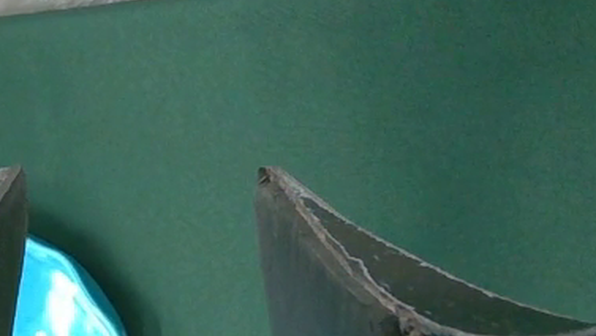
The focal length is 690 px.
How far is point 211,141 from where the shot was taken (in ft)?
1.152

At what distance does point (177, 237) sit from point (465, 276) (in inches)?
5.54

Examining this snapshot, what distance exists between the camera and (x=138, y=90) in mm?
358

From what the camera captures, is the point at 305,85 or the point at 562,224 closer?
the point at 562,224

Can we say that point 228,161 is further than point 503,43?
Yes

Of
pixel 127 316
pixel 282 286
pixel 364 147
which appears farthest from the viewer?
pixel 127 316

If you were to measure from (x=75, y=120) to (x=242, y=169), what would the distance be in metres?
0.104

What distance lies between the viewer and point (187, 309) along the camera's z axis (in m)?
0.366

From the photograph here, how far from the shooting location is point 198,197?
35.8 cm

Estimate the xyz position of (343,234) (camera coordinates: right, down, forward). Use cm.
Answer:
(0.6, 1.0, 10.9)

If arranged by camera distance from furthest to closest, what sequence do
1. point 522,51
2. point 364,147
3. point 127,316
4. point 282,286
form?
1. point 127,316
2. point 364,147
3. point 522,51
4. point 282,286

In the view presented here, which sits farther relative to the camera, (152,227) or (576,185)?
(152,227)

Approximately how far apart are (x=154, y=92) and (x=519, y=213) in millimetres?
180

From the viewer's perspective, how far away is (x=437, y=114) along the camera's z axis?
31.4 cm

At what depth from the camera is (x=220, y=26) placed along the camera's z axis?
333 mm

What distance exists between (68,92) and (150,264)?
107mm

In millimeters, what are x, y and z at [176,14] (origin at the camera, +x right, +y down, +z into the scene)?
(-61, -77, 338)

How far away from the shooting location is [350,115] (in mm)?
326

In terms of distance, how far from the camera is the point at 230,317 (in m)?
0.358

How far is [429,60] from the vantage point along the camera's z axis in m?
0.309

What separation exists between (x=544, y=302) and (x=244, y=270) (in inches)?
5.20

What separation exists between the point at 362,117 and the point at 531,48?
7.4 cm

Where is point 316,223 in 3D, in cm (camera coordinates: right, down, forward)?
(0.2, 0.9, 11.1)
